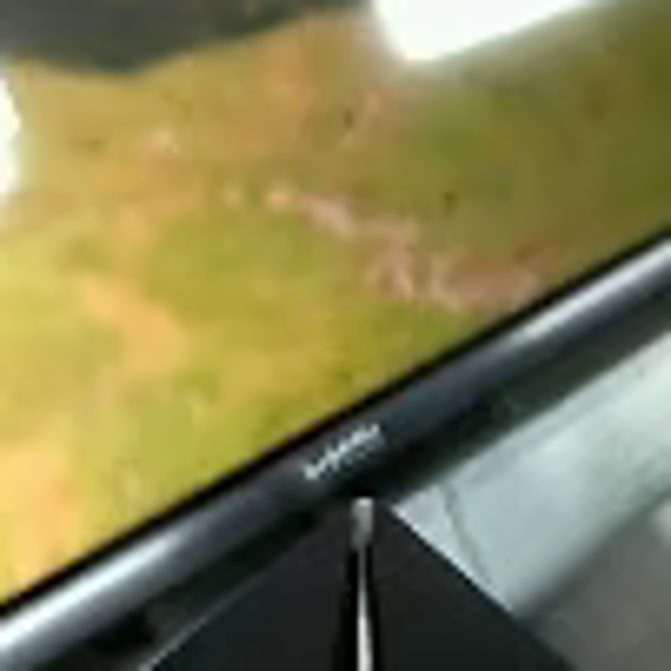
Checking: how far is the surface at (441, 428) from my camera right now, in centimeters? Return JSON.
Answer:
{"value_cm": 44.5}
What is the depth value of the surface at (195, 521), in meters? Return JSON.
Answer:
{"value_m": 0.394}
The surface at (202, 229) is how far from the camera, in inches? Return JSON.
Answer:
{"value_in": 16.9}
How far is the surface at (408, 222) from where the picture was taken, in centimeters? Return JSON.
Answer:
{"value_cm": 47.3}
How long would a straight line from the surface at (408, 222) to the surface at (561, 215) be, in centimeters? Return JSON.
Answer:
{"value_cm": 6.5}
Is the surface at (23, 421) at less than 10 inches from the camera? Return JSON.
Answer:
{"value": false}
